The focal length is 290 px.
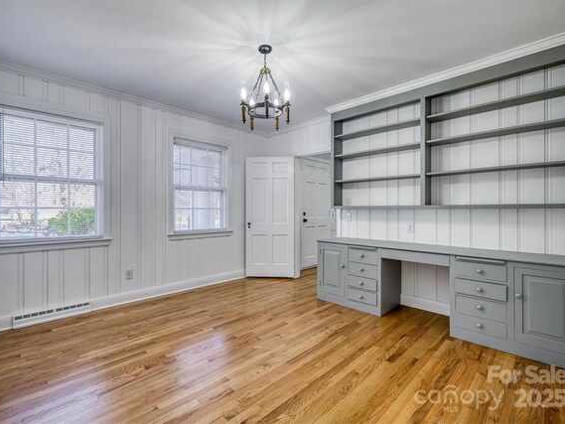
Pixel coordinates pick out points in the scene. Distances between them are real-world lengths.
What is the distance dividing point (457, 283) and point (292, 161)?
10.1 ft

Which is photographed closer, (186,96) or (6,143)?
(6,143)

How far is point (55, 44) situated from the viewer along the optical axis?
2529 millimetres

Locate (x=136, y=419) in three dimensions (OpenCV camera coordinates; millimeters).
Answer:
(-832, 1180, 1639)

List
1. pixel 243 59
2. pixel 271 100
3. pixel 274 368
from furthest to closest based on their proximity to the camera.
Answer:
pixel 271 100 → pixel 243 59 → pixel 274 368

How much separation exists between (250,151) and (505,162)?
3628mm

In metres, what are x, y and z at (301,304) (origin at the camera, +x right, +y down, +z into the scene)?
(0.23, 1.15, 3.65)

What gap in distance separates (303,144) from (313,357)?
3.49m

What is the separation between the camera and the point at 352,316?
327 centimetres

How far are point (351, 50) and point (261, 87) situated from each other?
1.14 m

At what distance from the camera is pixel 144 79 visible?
3261 mm

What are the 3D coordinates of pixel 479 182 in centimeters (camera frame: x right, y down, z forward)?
(203, -31, 311)

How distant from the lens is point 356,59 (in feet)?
9.43

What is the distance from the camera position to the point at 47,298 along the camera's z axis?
3.09 m

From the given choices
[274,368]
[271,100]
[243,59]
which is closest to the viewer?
[274,368]

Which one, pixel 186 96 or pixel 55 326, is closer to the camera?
pixel 55 326

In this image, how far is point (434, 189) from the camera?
134 inches

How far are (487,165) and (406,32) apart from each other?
1578 millimetres

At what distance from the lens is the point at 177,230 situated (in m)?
4.24

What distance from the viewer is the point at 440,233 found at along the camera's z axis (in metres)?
3.39

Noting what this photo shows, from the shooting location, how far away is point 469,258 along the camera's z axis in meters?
2.69

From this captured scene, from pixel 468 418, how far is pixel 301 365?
1.05 m

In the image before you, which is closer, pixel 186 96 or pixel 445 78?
pixel 445 78
